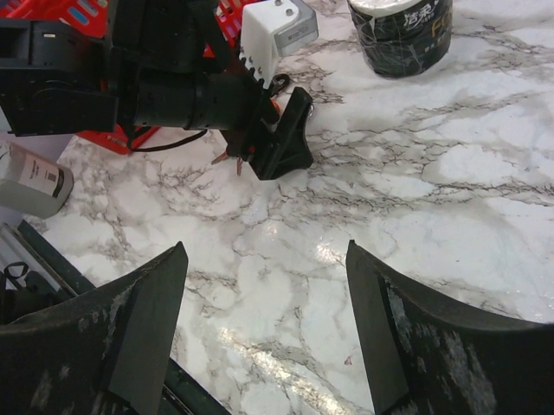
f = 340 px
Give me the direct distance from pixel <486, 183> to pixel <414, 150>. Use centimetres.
7.9
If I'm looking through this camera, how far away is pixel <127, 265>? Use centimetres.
49.1
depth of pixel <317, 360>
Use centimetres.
33.0
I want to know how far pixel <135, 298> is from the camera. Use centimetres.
9.7
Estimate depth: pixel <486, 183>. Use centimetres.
32.3
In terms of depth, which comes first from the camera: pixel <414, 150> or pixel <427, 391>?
pixel <427, 391>
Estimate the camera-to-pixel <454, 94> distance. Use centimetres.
37.0
